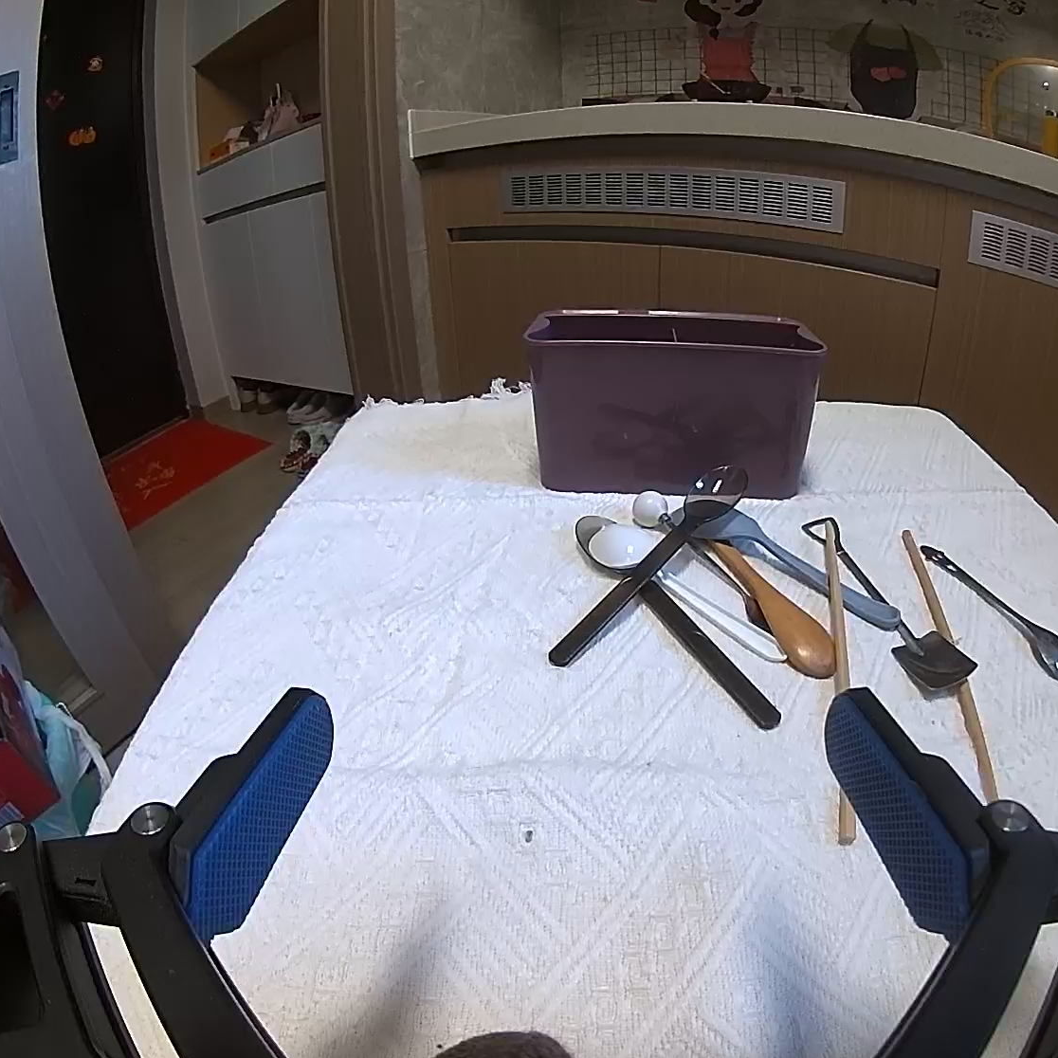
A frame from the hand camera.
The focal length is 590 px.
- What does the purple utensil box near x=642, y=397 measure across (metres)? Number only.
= 0.179
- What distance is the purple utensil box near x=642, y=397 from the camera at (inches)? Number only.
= 13.9
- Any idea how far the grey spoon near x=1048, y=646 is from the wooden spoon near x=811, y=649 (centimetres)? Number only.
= 15.3
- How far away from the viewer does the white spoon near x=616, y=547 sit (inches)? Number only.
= 12.9
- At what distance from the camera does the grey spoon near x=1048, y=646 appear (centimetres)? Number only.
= 24.3
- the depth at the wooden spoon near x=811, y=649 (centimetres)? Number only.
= 25.7
